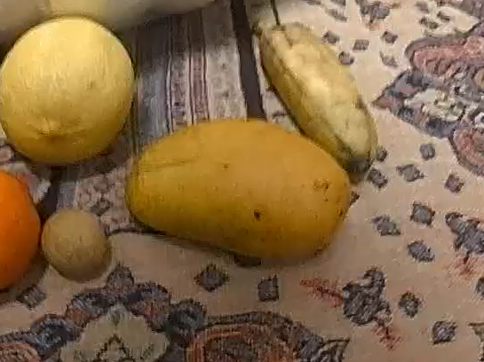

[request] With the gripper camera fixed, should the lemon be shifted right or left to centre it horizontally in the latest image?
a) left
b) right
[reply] b
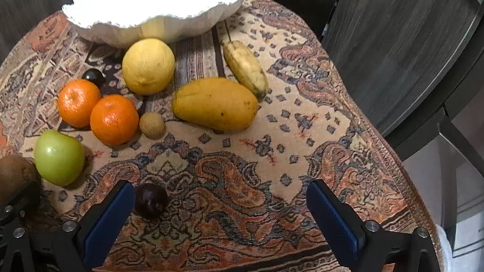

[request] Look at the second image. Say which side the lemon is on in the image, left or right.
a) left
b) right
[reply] a
